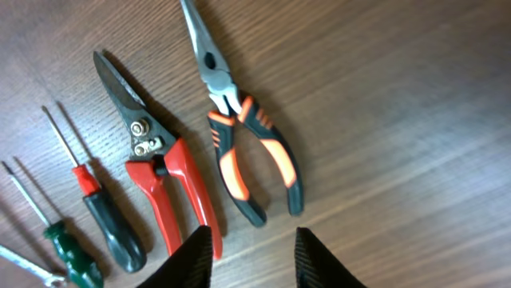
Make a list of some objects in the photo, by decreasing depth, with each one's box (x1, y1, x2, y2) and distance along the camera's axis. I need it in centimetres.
green screwdriver: [2, 161, 103, 288], 22.3 cm
red and black screwdriver: [42, 106, 147, 273], 20.6 cm
red pruning shears: [93, 52, 223, 259], 18.8 cm
red pruning shears: [180, 0, 303, 226], 16.4 cm

